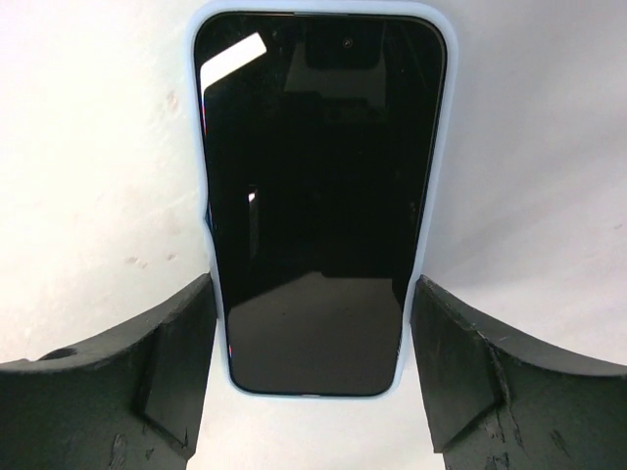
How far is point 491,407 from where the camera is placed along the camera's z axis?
0.251ft

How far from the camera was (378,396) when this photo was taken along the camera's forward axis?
166 mm

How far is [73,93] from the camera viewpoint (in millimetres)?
121

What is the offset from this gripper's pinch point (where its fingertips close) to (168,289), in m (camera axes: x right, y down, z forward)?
(-0.060, 0.005, 0.008)

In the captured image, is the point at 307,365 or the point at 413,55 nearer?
the point at 413,55

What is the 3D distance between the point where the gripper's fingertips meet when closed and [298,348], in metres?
0.029

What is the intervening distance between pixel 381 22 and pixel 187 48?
0.058 m

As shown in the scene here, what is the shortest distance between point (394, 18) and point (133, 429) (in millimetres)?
116

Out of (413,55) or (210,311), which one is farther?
(210,311)

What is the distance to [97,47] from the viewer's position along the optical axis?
11.5 centimetres

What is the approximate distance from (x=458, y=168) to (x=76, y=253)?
0.148m

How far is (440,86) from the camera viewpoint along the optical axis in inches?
4.35

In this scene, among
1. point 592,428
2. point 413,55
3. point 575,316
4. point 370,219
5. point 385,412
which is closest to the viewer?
point 592,428

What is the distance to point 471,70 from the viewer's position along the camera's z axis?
0.115m

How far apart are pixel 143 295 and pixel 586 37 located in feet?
0.586

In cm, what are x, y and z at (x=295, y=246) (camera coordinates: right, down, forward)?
(-0.8, 0.3, 13.2)

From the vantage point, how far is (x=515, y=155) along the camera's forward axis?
4.98 inches

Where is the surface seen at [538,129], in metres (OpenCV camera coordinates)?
(0.071, -0.035, 0.122)

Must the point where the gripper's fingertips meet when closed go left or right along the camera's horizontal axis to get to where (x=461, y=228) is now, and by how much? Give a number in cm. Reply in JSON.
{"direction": "right", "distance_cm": 5.4}

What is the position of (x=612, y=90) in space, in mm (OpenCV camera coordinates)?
(90, -45, 116)

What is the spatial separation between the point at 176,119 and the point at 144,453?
0.096 metres

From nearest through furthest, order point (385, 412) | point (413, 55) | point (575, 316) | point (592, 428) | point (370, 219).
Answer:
point (592, 428), point (413, 55), point (370, 219), point (575, 316), point (385, 412)

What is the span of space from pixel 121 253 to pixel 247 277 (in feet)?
0.176

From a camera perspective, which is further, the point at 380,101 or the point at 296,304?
the point at 296,304

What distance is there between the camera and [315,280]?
0.138 metres

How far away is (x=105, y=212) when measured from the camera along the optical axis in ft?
0.465

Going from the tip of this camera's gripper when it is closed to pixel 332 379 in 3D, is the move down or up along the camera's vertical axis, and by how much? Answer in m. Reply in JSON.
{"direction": "down", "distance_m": 0.043}
